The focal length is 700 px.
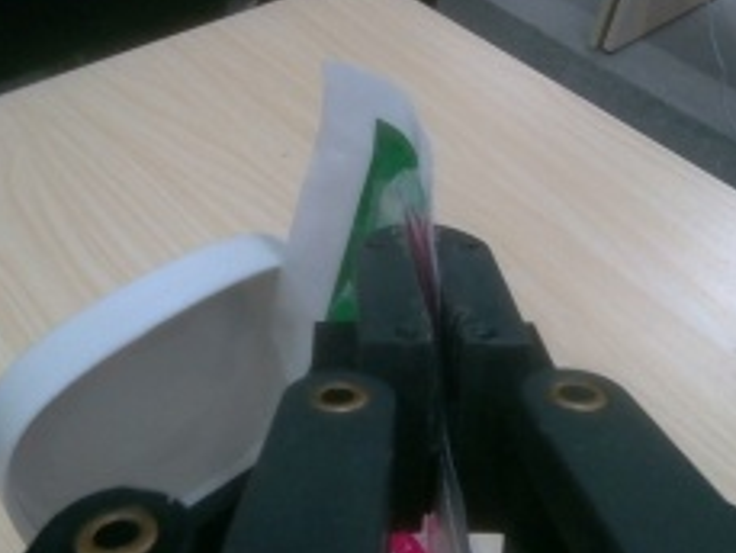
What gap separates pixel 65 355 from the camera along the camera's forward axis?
0.374 feet

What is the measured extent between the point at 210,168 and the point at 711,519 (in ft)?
1.265

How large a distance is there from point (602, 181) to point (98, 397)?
37.4cm

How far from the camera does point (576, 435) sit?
0.064 meters

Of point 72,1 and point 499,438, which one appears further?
point 72,1

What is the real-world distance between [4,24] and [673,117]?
1.435 metres

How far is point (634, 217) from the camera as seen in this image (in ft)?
1.361

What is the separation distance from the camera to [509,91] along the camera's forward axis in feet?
1.609

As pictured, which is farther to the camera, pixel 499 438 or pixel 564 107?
pixel 564 107

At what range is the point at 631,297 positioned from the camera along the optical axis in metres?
0.373

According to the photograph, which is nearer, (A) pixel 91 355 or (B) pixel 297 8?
(A) pixel 91 355

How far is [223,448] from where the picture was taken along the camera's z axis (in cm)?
17.0

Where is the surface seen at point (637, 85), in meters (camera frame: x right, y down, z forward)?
(0.667, -0.474, 1.717)

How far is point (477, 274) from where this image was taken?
9.5 centimetres

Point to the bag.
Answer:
[361,178]

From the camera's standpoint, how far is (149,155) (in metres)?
0.415

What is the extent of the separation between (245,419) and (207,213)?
23.6cm

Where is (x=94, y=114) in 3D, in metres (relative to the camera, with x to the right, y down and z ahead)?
(-0.175, -0.104, 0.436)
